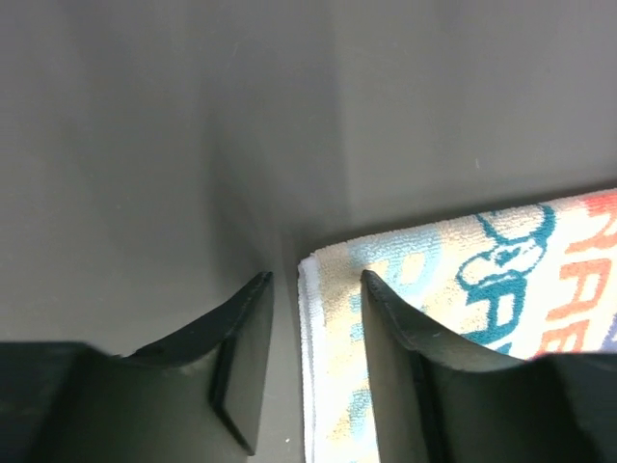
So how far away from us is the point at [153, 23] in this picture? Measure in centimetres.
~10.4 centimetres
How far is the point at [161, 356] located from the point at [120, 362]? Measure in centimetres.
~2.8 centimetres
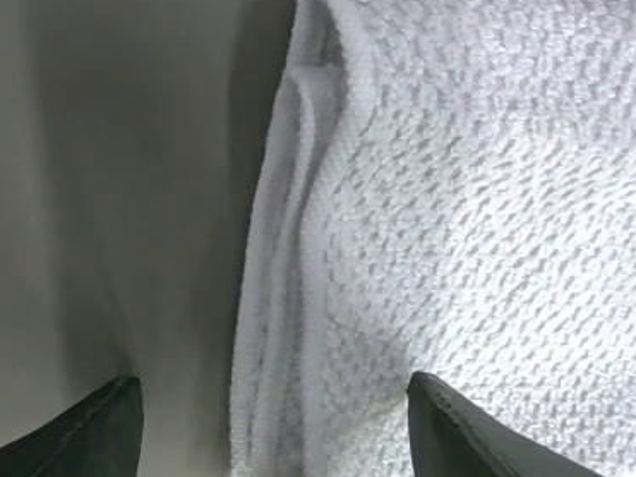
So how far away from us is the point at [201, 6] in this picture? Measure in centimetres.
~12.1 centimetres
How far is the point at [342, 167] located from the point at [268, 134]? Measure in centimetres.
~1.6 centimetres
